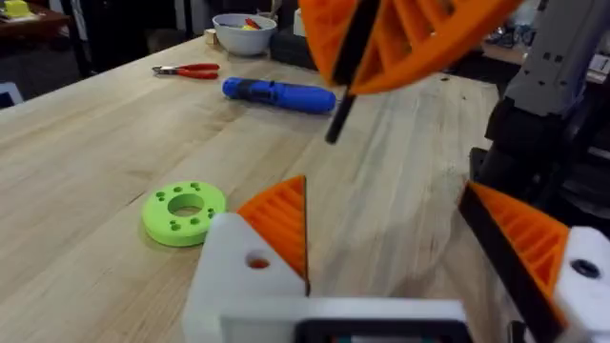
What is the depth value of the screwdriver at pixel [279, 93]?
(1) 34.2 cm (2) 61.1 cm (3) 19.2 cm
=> (2) 61.1 cm
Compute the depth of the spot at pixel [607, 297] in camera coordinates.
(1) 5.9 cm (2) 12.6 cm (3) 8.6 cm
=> (2) 12.6 cm
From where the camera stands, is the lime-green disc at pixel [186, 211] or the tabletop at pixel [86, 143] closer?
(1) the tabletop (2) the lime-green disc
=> (2) the lime-green disc
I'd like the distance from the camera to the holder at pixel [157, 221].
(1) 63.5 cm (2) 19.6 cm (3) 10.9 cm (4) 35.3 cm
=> (4) 35.3 cm
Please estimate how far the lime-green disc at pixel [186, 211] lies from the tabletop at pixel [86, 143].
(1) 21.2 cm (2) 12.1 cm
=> (1) 21.2 cm
